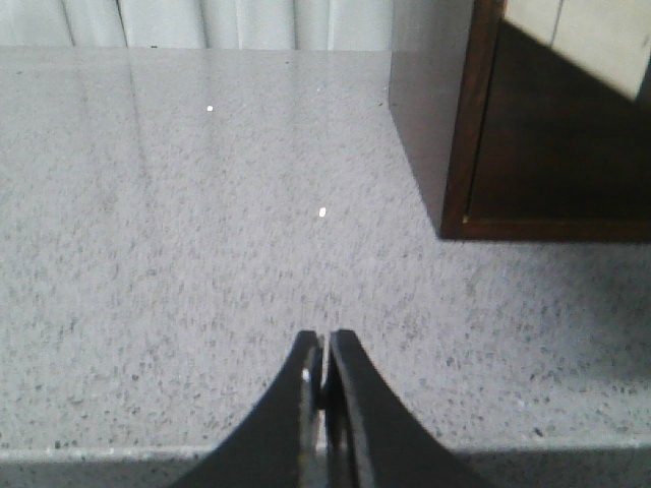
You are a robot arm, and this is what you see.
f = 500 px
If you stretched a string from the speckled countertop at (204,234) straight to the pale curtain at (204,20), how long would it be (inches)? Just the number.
19.4
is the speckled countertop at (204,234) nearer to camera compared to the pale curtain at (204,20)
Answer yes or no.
Yes
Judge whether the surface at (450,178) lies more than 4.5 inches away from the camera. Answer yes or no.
Yes
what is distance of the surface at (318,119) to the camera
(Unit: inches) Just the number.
17.7
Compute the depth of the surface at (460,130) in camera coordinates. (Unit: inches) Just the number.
9.6
